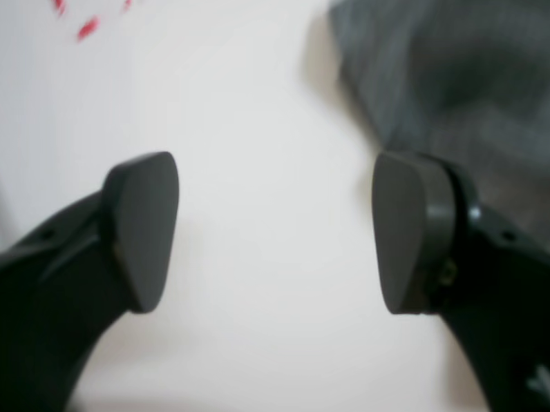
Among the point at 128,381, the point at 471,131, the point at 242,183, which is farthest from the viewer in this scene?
the point at 128,381

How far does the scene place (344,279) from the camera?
0.798 ft

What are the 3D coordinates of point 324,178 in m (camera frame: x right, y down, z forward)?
(0.031, -0.017, 0.236)

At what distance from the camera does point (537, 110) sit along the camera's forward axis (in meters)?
0.18

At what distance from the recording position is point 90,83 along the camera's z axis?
0.969 ft

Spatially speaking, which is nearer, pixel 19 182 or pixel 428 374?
pixel 428 374

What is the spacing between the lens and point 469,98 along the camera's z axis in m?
0.20

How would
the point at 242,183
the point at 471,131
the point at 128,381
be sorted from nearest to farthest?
the point at 471,131, the point at 242,183, the point at 128,381

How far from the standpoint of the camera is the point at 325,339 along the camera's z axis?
0.843 feet

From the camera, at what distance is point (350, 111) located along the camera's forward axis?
0.22 metres

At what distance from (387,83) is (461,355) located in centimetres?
16.7

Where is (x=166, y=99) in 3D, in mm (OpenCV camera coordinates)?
(-77, -77, 271)

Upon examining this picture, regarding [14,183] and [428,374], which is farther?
[14,183]

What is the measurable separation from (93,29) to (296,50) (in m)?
0.17

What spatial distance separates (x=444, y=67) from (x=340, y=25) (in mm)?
63

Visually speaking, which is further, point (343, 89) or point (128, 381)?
point (128, 381)

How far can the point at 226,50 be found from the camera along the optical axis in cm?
24.6

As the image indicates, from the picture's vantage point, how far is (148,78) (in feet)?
0.90

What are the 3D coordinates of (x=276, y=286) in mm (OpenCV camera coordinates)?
(1, 56, 265)

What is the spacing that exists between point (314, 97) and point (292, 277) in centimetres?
12.0

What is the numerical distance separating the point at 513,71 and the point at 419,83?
46 millimetres

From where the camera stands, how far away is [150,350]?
12.83 inches

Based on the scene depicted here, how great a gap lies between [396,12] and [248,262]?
18.3 centimetres
